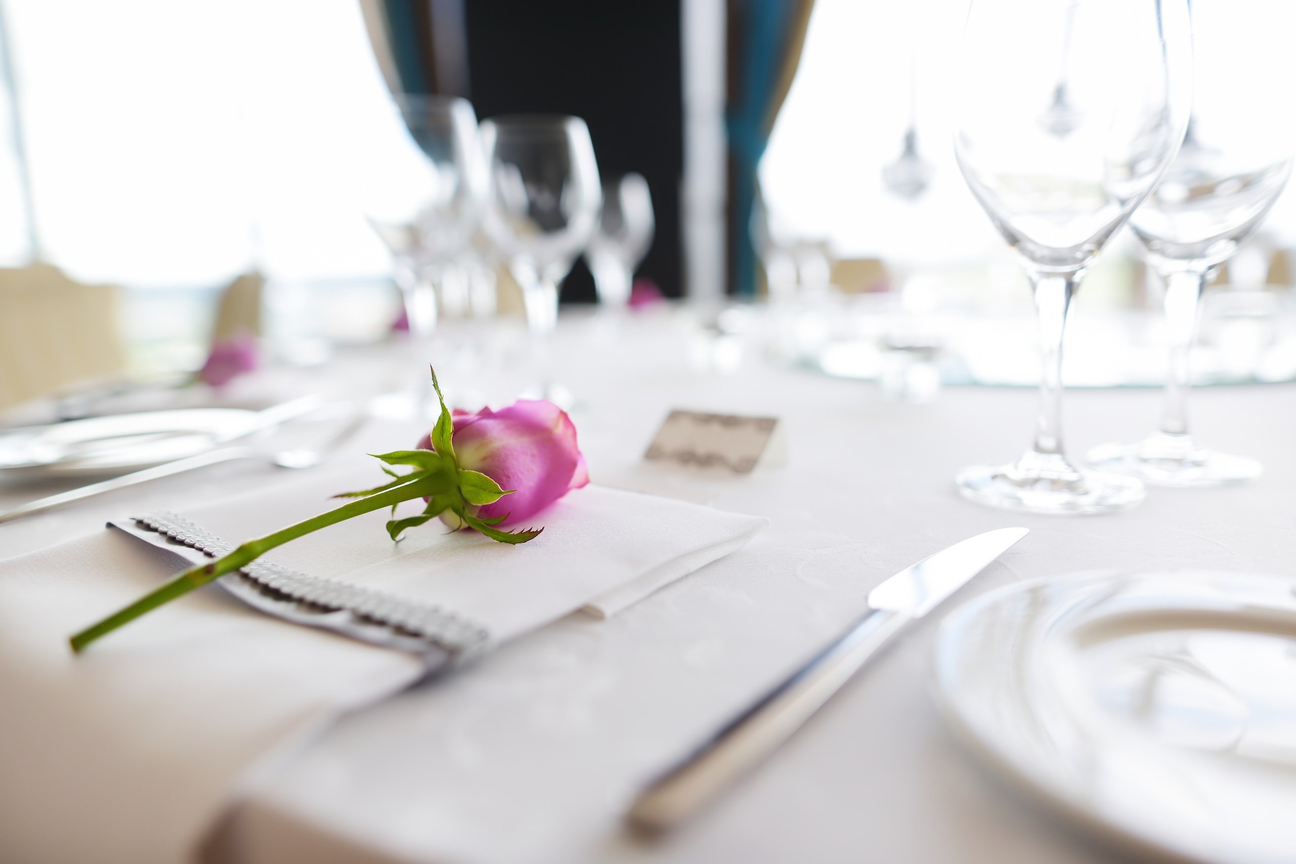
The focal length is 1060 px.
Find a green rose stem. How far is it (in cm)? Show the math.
Pixel: (410, 485)
Edge pixels: (68, 640), (480, 473)
Span in the image = sqrt((480 - 68)^2 + (640 - 473)^2) = 445 px
Actual span: about 17.1 cm
Distance = focal length * actual span / span in the image = 1060 * 17.1 / 445 = 40.7 cm
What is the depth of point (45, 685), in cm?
34.1
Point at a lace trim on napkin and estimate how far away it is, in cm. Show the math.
Pixel: (333, 593)
Edge pixels: (133, 518), (484, 648)
Span in the image = sqrt((484 - 133)^2 + (648 - 518)^2) = 374 px
Actual span: about 12.9 cm
Distance = focal length * actual span / span in the image = 1060 * 12.9 / 374 = 36.6 cm
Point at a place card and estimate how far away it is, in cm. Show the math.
Pixel: (718, 441)
Edge pixels: (652, 439), (784, 447)
Span in the image = sqrt((784 - 652)^2 + (447 - 439)^2) = 132 px
Actual span: about 7.9 cm
Distance = focal length * actual span / span in the image = 1060 * 7.9 / 132 = 63.4 cm
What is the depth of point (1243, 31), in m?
0.551
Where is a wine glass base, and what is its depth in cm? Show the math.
Pixel: (1049, 490)
Edge pixels: (956, 483), (1144, 495)
Span in the image = sqrt((1144 - 956)^2 + (495 - 483)^2) = 188 px
Actual span: about 9.4 cm
Distance = focal length * actual span / span in the image = 1060 * 9.4 / 188 = 53.0 cm
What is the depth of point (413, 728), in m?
0.320
